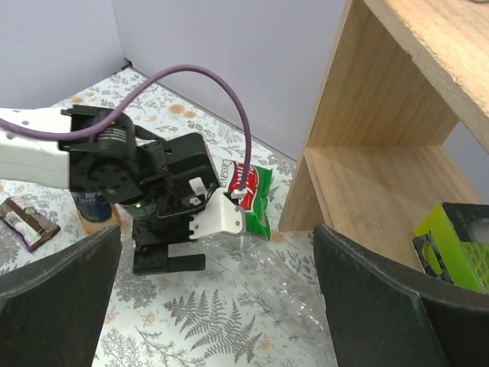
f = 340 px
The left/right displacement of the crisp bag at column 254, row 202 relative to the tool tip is 0.061 m right.
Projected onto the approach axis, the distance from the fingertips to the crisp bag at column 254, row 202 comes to 0.280 m.
